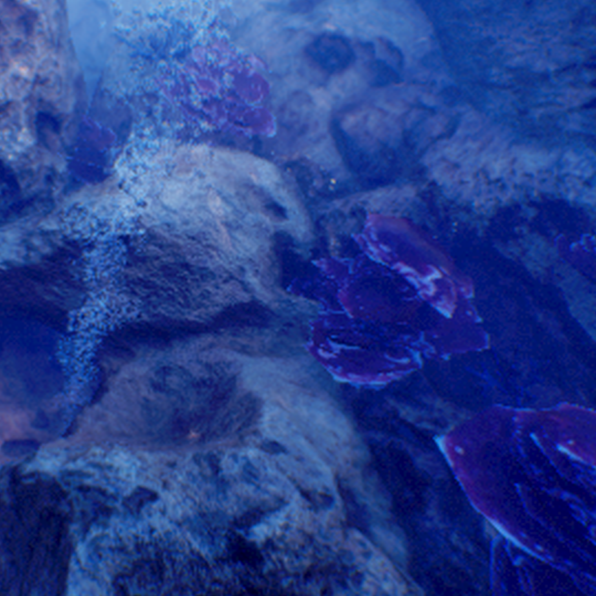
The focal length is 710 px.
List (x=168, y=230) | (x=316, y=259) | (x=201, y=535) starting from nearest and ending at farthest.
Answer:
1. (x=201, y=535)
2. (x=168, y=230)
3. (x=316, y=259)

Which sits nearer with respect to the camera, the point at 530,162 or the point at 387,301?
the point at 387,301

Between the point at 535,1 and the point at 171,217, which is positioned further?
the point at 535,1

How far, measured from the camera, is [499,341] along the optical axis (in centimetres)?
654

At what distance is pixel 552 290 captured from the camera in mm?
6324

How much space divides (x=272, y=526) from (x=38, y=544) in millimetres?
1309

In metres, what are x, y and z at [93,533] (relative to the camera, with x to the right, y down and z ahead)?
(-1.07, 1.21, 3.55)

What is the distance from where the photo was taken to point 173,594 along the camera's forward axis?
11.9 feet

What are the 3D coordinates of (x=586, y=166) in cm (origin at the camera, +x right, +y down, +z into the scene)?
(236, -111, 629)

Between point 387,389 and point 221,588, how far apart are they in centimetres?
254

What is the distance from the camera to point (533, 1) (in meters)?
6.89

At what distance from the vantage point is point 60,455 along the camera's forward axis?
3.92 m

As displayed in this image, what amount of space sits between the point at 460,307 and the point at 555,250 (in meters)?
0.87

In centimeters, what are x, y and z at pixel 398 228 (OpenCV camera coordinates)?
(78, -57, 592)

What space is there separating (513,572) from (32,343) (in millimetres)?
4774

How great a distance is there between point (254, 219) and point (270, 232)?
0.61 feet

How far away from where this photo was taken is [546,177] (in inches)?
251

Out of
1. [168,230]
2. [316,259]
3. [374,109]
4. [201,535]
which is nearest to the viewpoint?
[201,535]

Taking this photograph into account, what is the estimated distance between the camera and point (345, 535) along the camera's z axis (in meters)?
4.26

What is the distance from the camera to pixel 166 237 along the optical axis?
531 centimetres

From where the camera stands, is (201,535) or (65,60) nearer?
(201,535)

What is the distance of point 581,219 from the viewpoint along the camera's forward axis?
20.5 feet

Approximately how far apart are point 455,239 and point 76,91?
13.2 ft
